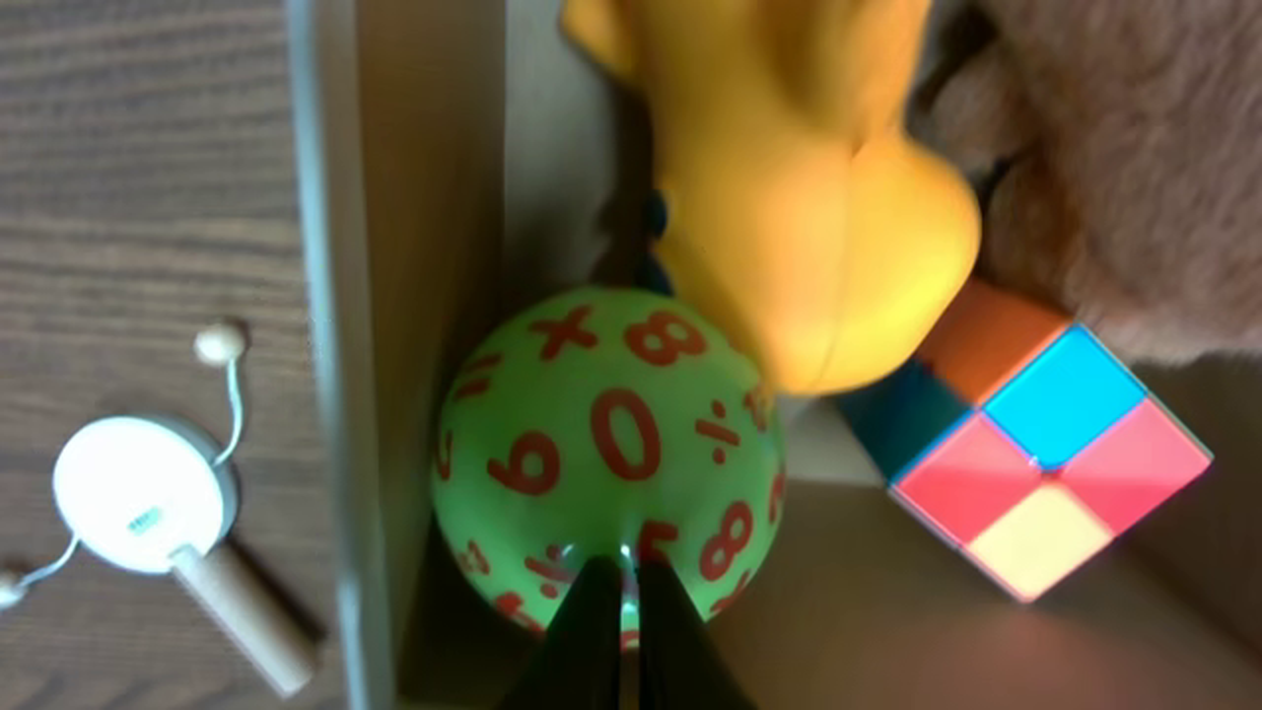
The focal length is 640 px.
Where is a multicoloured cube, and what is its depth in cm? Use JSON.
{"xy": [1032, 452], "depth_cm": 13.3}
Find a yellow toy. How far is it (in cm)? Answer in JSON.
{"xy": [817, 245], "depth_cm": 11.1}
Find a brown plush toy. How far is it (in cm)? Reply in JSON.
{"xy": [1101, 105], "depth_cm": 10.6}
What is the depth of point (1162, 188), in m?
0.100
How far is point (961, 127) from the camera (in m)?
0.140
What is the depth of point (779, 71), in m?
0.100
